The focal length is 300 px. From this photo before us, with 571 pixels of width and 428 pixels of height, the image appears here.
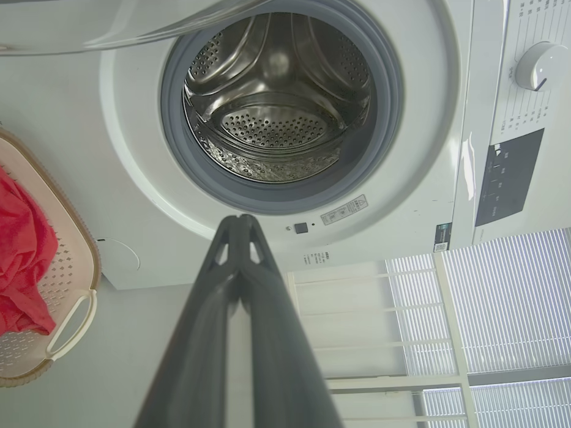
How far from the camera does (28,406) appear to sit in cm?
45.6

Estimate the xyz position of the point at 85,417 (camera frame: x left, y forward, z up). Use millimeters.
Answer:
(403, 568, -415)

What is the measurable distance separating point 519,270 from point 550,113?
1403 millimetres

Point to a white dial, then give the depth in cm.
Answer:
(539, 65), 38.1 cm

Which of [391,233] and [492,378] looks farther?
[492,378]

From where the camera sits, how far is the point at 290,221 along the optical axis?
1.836 feet

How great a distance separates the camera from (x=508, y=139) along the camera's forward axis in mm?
456

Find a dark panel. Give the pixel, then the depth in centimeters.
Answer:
[505,176], 49.6 centimeters

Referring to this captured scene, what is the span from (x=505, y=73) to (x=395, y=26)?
0.16 m

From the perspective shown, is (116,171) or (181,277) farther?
(181,277)

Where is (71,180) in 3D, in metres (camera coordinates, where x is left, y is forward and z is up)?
(0.367, 0.476, 0.057)

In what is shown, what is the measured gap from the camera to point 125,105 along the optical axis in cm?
41.5

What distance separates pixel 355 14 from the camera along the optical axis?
0.36 meters

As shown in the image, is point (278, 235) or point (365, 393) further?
point (365, 393)

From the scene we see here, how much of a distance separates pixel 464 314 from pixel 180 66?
172.4cm

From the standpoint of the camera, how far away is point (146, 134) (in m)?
0.45

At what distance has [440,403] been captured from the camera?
1551mm

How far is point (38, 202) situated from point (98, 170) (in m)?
0.10

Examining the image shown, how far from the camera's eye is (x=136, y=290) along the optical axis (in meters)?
0.79
